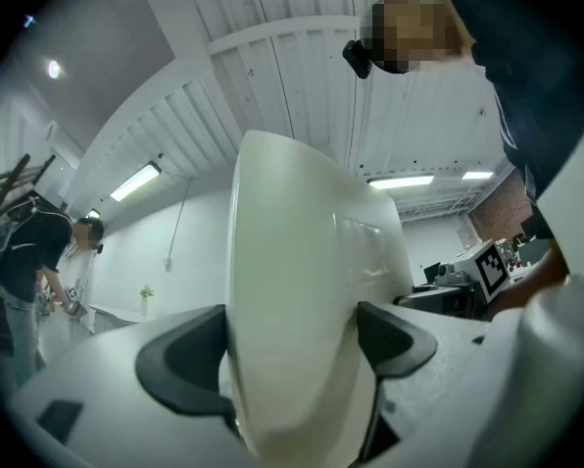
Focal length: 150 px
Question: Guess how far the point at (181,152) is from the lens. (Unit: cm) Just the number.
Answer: 157.1

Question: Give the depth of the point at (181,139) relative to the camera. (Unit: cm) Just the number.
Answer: 142.0

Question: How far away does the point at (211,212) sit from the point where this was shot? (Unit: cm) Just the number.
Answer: 156.2

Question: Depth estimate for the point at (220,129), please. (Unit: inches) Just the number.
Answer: 56.6

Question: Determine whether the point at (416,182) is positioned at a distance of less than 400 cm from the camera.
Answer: Yes.

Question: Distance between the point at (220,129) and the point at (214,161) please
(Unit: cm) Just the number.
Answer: 49.8

